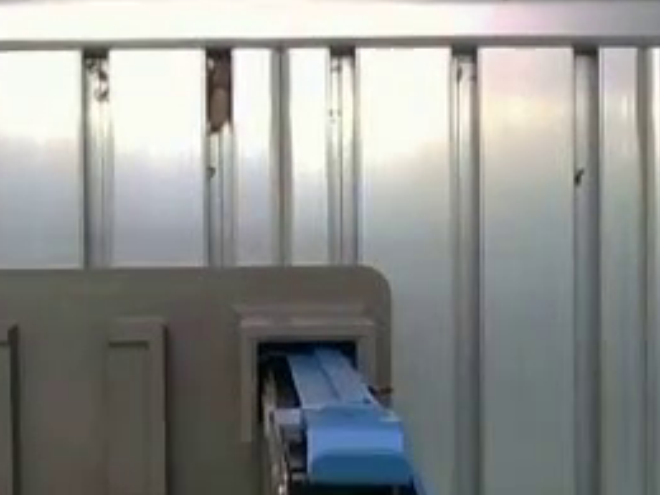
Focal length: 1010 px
| camera-to-spot at <488, 77> distance | 33 centimeters |
| depth gap the spot at <313, 397> vs the disk @ <331, 475> | 4 centimeters |
| distance from camera to the tray @ <67, 346> | 31 centimeters |
| the spot at <491, 361> camera distance | 33 centimeters |
| the spot at <102, 270> camera range | 32 centimeters |
